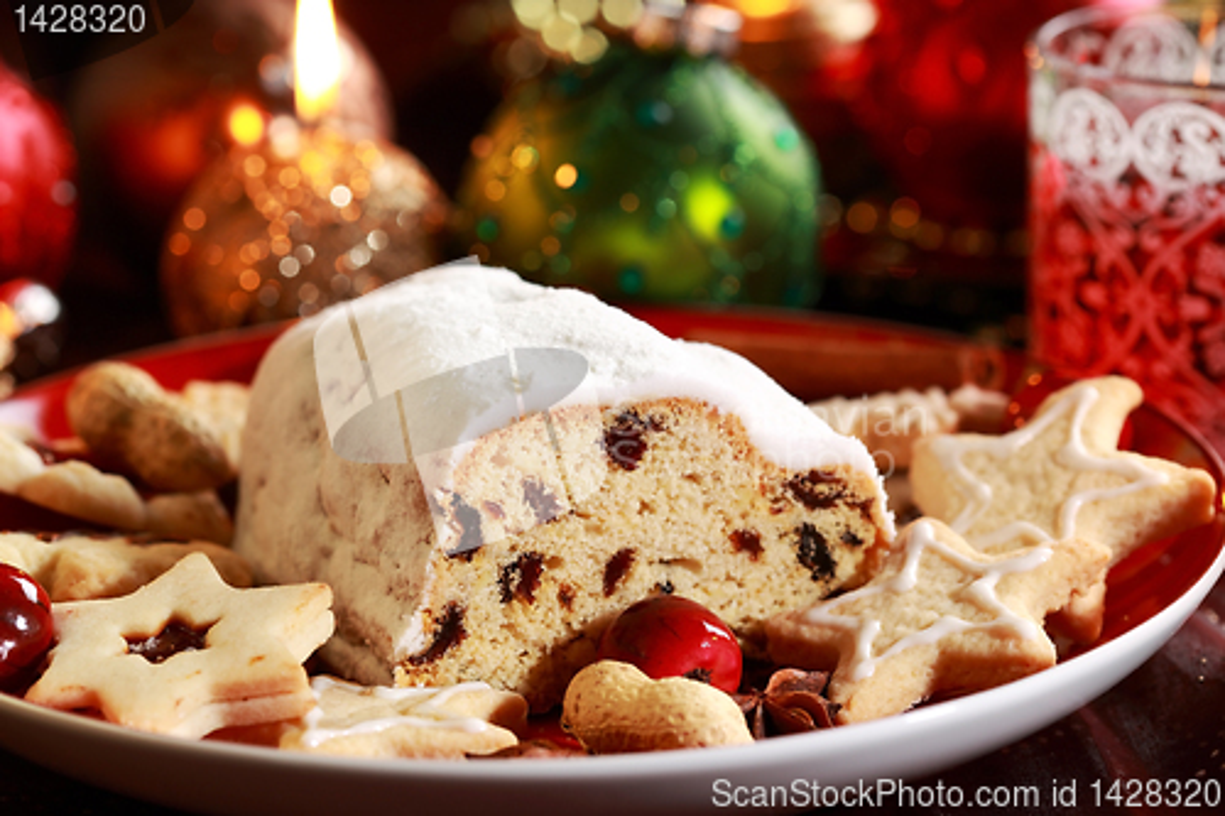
Please report the distance between the lens and the iced star cookie at <937, 621>.
35.0 centimeters.
The gold christmas ornament at <297, 229> and point <976, 599>: which of them is farther from the lens?
The gold christmas ornament at <297, 229>.
the camera and point <758, 552> less than 60 centimeters apart? Answer yes or no.
Yes.
